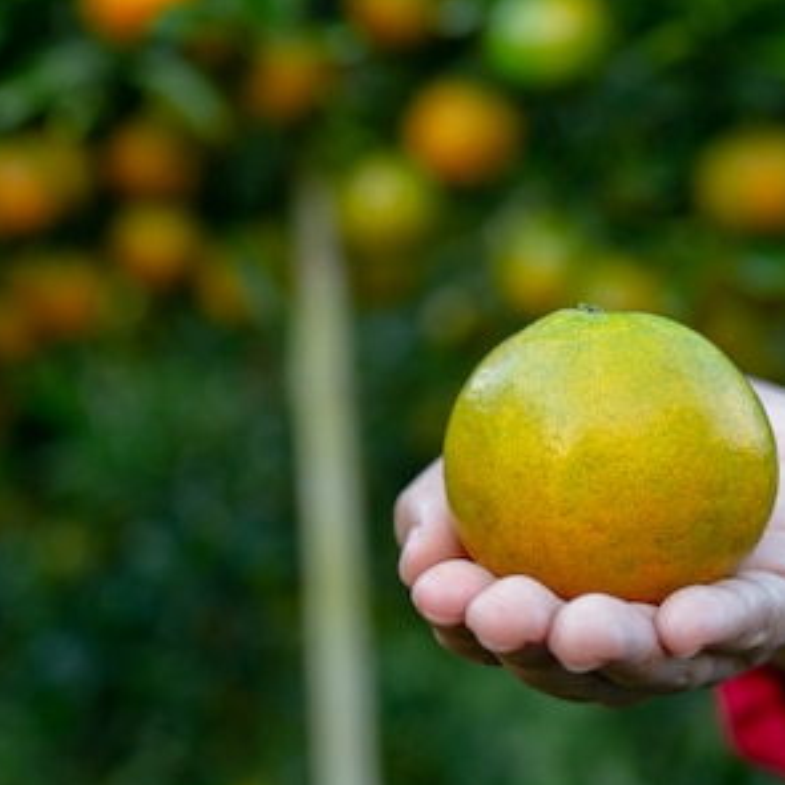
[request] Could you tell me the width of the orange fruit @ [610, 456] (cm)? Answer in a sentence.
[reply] In reality, the orange fruit @ [610, 456] is 6.9 centimetres wide.
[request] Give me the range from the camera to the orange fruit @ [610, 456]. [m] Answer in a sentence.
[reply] Relative to the camera, the orange fruit @ [610, 456] sits at a depth of 0.594 metres.
